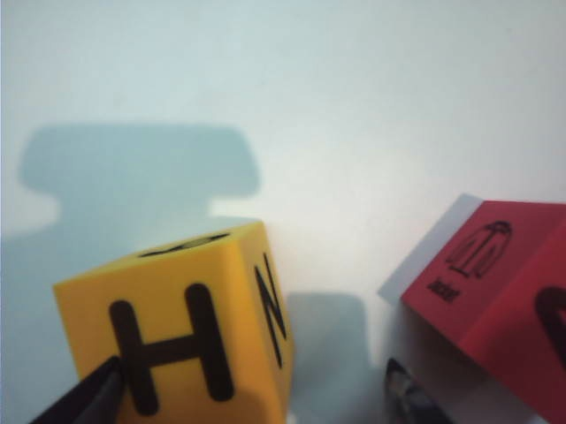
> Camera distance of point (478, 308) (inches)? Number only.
4.4
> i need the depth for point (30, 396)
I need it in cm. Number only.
15.5
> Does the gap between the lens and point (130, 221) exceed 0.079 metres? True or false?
True
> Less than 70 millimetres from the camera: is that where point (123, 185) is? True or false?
False
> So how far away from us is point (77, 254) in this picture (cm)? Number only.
15.2
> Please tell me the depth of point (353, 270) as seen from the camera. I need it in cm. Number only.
15.7
